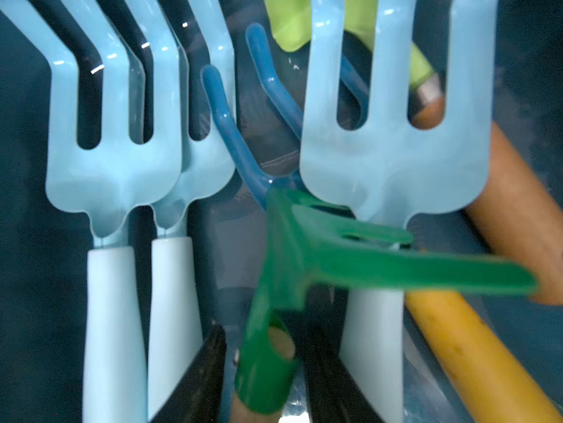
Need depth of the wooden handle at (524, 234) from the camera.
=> ~8.9 cm
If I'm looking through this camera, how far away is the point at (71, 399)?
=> ~9.4 cm
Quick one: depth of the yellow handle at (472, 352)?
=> ~8.4 cm
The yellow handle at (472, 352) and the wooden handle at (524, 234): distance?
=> ~4.2 cm
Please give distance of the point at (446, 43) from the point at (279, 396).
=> ~14.9 cm
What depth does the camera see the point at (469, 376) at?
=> ~8.5 cm
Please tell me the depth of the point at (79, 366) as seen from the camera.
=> ~10.0 cm
